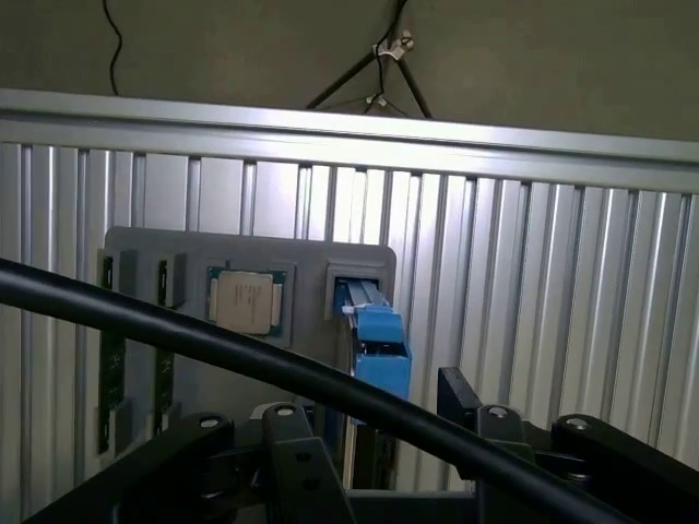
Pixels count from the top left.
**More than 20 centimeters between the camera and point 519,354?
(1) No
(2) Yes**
(2) Yes

